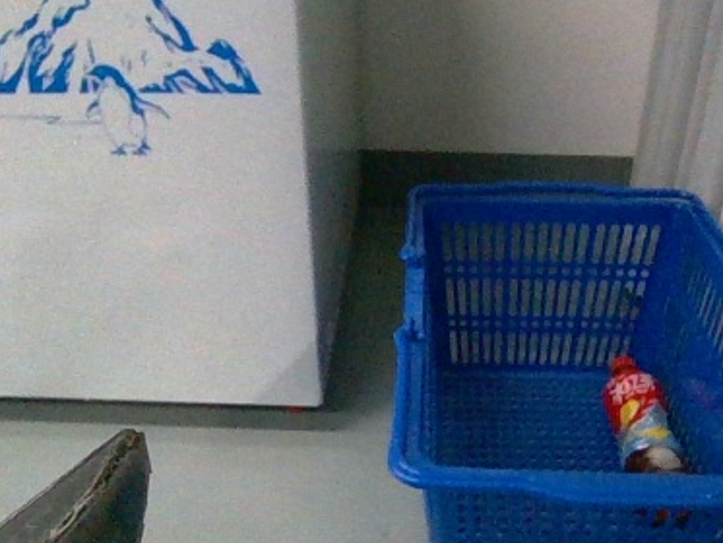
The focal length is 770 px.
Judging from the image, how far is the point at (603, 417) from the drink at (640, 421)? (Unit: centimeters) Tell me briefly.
About 9.0 cm apart.
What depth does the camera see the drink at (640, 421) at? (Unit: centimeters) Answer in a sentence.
It's about 82.8 cm away.
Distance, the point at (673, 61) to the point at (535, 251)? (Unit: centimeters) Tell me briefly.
Best guess: 32.5 cm.
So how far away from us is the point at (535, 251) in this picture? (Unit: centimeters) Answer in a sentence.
I'd estimate 92.2 cm.
